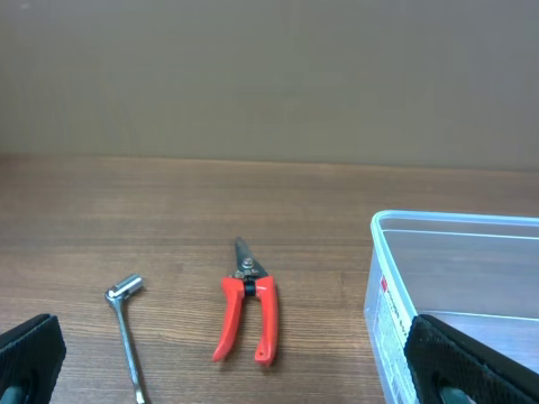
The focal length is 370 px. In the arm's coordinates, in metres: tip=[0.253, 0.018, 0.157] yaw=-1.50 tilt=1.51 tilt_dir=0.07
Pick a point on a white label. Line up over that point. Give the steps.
White label: pixel (392, 323)
Where the gripper would land: below the picture
Offset right in the picture ≈ 0.099 m
Offset up in the picture ≈ 0.094 m
Picture right, in the arm's axes = (cos(yaw), sin(yaw)) = (cos(-1.50), sin(-1.50)) = (0.071, -0.997)
Picture up, in the arm's axes = (-sin(yaw), cos(yaw)) = (0.997, 0.071)
Move = offset right × picture right + offset up × picture up = 0.099 × (0.071, -0.997) + 0.094 × (0.997, 0.071) = (0.101, -0.092) m
Goal = tip + move = (0.253, 0.018) + (0.101, -0.092) = (0.354, -0.074) m
Length of the move = √(0.101² + (-0.092)²) = 0.137 m
Already lined up (within 0.02 m)? 0.137 ≥ 0.02, so no
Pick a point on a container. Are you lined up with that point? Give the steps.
Container: pixel (495, 273)
Where the gripper would land: below the picture
Offset right in the picture ≈ 0.227 m
Offset up in the picture ≈ 0.176 m
Picture right, in the arm's axes = (cos(yaw), sin(yaw)) = (cos(-1.50), sin(-1.50)) = (0.071, -0.997)
Picture up, in the arm's axes = (-sin(yaw), cos(yaw)) = (0.997, 0.071)
Move = offset right × picture right + offset up × picture up = 0.227 × (0.071, -0.997) + 0.176 × (0.997, 0.071) = (0.192, -0.214) m
Goal = tip + move = (0.253, 0.018) + (0.192, -0.214) = (0.445, -0.196) m
Length of the move = √(0.192² + (-0.214)²) = 0.288 m
Lined up (within 0.02 m)? 0.288 ≥ 0.02, so no
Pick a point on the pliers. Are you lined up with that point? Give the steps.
Pliers: pixel (250, 282)
Where the gripper would land: below the picture
Offset right in the picture ≈ 0.016 m
Offset up in the picture ≈ 0.197 m
Picture right, in the arm's axes = (cos(yaw), sin(yaw)) = (cos(-1.50), sin(-1.50)) = (0.071, -0.997)
Picture up, in the arm's axes = (-sin(yaw), cos(yaw)) = (0.997, 0.071)
Move = offset right × picture right + offset up × picture up = 0.016 × (0.071, -0.997) + 0.197 × (0.997, 0.071) = (0.198, -0.002) m
Goal = tip + move = (0.253, 0.018) + (0.198, -0.002) = (0.451, 0.016) m
Length of the move = √(0.198² + (-0.002)²) = 0.198 m
Lined up (within 0.02 m)? 0.198 ≥ 0.02, so no
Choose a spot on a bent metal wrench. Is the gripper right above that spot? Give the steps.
Bent metal wrench: pixel (128, 286)
Where the gripper would land: below the picture
Offset right in the picture ≈ -0.099 m
Offset up in the picture ≈ 0.190 m
Picture right, in the arm's axes = (cos(yaw), sin(yaw)) = (cos(-1.50), sin(-1.50)) = (0.071, -0.997)
Picture up, in the arm's axes = (-sin(yaw), cos(yaw)) = (0.997, 0.071)
Move = offset right × picture right + offset up × picture up = -0.099 × (0.071, -0.997) + 0.190 × (0.997, 0.071) = (0.182, 0.112) m
Goal = tip + move = (0.253, 0.018) + (0.182, 0.112) = (0.435, 0.130) m
Length of the move = √(0.182² + 0.112²) = 0.214 m
Lined up (within 0.02 m)? 0.214 ≥ 0.02, so no
